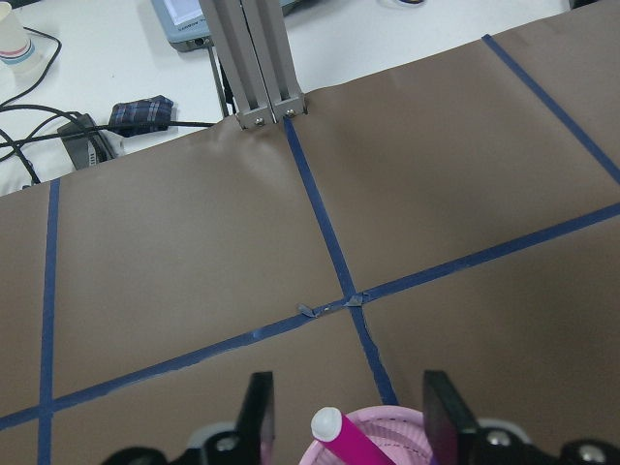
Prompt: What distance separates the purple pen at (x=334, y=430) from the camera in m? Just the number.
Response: 0.192

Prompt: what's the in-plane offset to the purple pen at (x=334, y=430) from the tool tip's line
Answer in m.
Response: left 0.003, down 0.030

